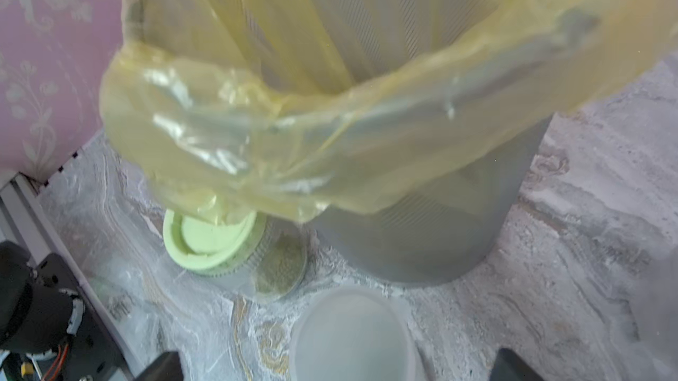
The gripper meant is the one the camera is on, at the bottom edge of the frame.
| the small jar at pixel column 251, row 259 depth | 262 millimetres |
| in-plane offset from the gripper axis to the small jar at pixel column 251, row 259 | left by 60 millimetres / down by 85 millimetres |
